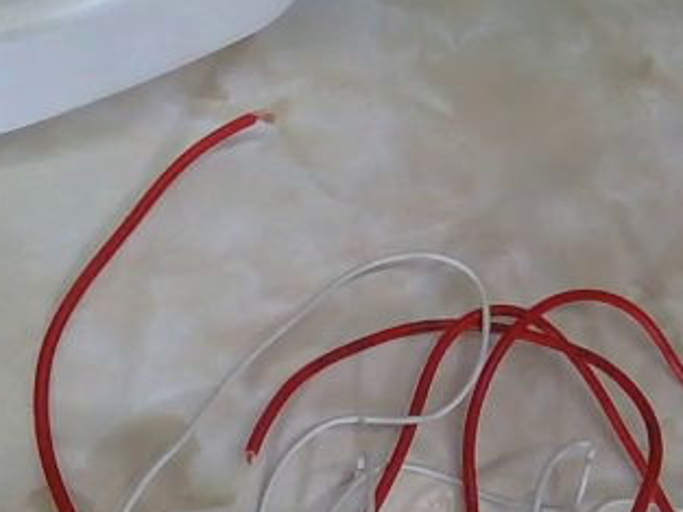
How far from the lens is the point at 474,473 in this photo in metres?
0.222

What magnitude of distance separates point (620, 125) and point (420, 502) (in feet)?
0.483

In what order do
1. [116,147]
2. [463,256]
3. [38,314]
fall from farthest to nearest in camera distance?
1. [463,256]
2. [116,147]
3. [38,314]

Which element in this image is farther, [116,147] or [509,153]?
[509,153]

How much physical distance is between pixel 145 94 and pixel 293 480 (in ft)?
0.362

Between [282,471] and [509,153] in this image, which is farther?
[509,153]

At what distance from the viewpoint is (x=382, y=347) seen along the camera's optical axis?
0.756 ft

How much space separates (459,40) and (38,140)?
0.133 meters

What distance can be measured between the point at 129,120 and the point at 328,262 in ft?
0.211

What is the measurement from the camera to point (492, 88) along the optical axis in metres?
0.276

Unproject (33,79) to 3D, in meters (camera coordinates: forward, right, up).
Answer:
(0.190, -0.066, 0.038)

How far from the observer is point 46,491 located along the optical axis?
19.1cm

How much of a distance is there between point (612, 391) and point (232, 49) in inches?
5.84

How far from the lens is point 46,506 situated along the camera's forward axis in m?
0.190

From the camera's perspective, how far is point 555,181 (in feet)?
0.887

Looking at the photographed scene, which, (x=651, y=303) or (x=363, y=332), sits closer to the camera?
(x=363, y=332)

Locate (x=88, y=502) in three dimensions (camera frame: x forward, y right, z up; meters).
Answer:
(0.193, -0.058, -0.056)

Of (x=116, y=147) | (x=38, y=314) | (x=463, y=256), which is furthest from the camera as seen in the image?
(x=463, y=256)

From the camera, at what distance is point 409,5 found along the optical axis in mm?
277

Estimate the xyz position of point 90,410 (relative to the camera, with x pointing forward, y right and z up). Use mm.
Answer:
(201, -59, -37)

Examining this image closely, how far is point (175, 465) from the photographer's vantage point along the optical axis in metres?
0.202

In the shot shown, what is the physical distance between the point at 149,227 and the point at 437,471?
0.098 metres

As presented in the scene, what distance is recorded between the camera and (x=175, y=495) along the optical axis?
0.655 ft
